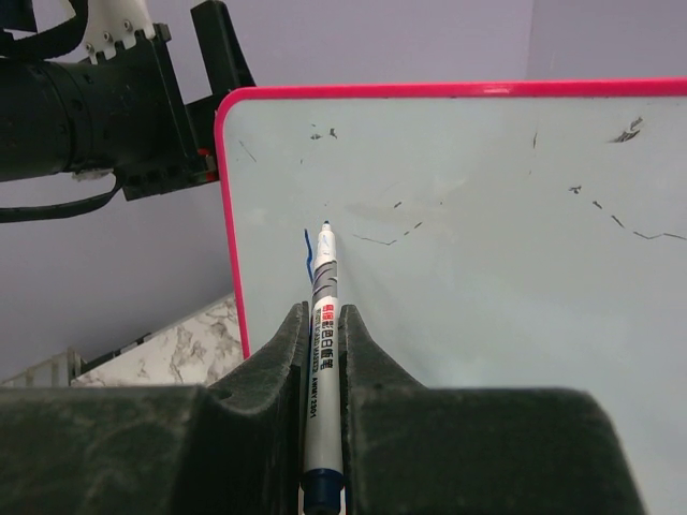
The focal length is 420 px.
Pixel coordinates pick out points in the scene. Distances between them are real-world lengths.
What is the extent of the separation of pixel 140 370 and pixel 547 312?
0.447 meters

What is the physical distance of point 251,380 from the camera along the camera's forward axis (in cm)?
8.4

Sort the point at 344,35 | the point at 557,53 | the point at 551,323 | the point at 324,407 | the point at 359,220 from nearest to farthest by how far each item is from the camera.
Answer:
the point at 324,407 → the point at 551,323 → the point at 359,220 → the point at 344,35 → the point at 557,53

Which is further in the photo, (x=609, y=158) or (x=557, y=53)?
(x=557, y=53)

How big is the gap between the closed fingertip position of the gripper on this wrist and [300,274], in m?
0.100

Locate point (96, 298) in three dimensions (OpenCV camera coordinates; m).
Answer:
(-0.300, 0.046, 0.499)

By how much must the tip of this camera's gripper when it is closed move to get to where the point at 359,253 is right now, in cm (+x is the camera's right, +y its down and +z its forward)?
(1.2, -2.3, 7.3)

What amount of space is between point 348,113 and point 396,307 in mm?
100

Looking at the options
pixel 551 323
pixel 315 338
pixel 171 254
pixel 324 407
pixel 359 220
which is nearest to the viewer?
pixel 324 407

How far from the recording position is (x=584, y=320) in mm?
178

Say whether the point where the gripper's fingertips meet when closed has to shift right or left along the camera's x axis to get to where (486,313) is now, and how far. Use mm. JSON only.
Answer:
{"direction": "right", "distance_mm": 72}

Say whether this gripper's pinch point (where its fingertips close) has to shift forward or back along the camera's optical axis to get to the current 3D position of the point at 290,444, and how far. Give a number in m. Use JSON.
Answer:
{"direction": "back", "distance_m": 0.069}

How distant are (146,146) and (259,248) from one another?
9.0cm

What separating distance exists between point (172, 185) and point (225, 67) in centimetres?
8.0

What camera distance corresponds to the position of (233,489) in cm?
4.8

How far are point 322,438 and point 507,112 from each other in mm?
142

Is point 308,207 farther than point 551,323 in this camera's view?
Yes

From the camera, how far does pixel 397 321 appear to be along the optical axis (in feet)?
0.735

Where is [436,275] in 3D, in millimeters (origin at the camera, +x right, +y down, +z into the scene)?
(43, 7, 205)

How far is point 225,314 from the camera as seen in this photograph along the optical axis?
511mm

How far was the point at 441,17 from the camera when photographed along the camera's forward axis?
521 millimetres

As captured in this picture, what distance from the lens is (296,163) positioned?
221 mm

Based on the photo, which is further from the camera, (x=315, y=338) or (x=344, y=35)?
(x=344, y=35)

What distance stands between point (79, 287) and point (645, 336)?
53.2 centimetres

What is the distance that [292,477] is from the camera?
0.276 feet

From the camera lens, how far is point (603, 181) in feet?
0.523

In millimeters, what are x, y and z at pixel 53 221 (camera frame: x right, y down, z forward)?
(-304, -41, 431)
